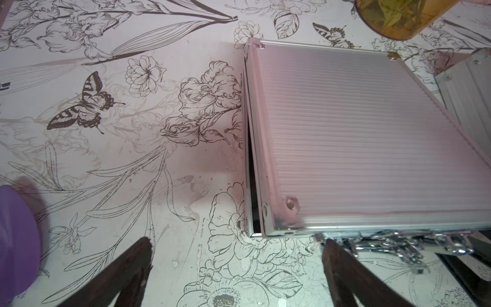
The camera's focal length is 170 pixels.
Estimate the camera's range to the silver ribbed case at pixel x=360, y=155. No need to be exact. 140 millimeters
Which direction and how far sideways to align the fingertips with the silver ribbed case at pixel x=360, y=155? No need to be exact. 100 millimeters right
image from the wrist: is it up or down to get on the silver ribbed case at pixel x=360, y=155 up
